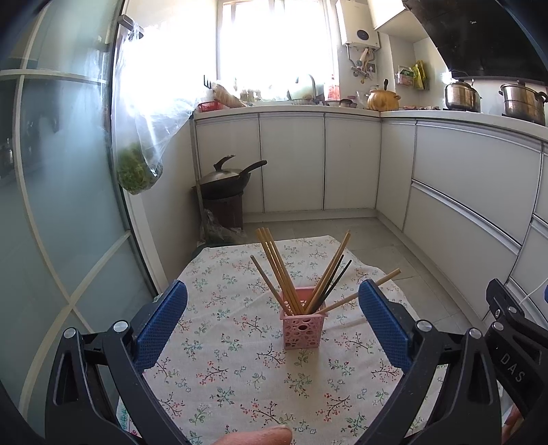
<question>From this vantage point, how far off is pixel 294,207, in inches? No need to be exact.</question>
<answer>56 inches.</answer>
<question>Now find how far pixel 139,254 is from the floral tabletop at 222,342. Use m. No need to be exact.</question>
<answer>0.31 meters.</answer>
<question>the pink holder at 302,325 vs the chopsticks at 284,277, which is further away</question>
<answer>The chopsticks.</answer>
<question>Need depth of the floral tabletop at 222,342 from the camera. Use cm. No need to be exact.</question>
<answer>37 centimeters.</answer>
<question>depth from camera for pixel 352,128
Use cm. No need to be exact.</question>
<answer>119 centimeters.</answer>
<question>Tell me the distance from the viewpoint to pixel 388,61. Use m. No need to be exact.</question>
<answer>1.18 meters.</answer>
